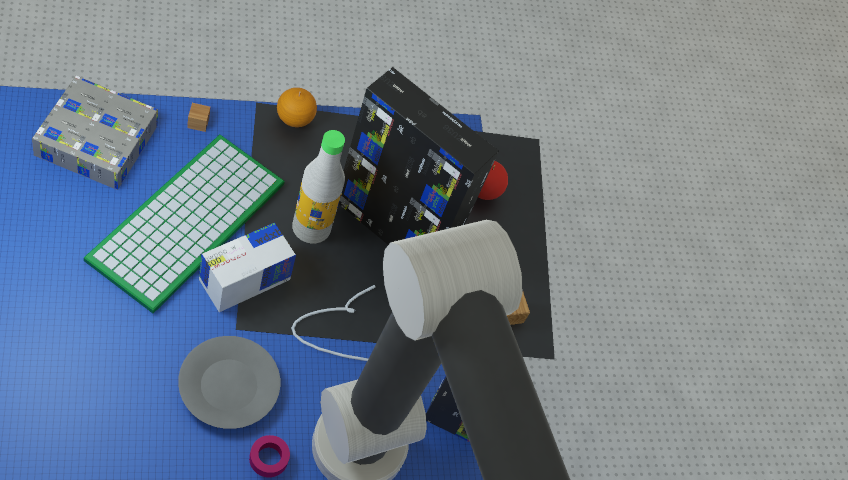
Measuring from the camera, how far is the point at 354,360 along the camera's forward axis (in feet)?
5.529

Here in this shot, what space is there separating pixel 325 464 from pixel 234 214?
41.9 centimetres

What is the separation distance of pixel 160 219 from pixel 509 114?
1386 mm

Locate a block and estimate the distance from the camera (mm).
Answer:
(198,117), 1811 mm

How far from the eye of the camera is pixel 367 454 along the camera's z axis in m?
1.487

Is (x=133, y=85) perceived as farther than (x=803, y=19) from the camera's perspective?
No

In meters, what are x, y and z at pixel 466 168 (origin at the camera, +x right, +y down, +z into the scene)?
(0.057, -0.095, 1.549)

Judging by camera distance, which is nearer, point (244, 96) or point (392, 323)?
point (392, 323)

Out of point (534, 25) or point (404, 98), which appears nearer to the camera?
point (404, 98)

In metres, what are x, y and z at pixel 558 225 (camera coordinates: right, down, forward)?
(0.323, -0.035, 2.783)

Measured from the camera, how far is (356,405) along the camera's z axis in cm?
144.6

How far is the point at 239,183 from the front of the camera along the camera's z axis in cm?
178.1

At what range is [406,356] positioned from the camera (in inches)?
49.76

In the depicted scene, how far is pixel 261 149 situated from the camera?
184.0cm

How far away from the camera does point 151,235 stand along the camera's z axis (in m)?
1.699

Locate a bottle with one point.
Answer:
(320, 191)

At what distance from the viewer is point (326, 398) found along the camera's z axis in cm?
150.7

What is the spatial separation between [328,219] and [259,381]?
0.263 m

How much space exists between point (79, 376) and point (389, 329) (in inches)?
21.31
